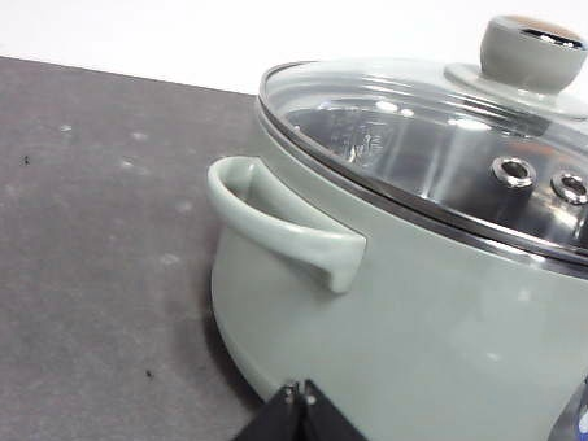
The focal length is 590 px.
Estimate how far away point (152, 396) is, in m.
0.292
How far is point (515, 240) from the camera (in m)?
0.197
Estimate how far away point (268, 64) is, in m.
0.774
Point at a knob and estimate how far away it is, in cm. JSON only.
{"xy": [527, 53], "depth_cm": 25.6}
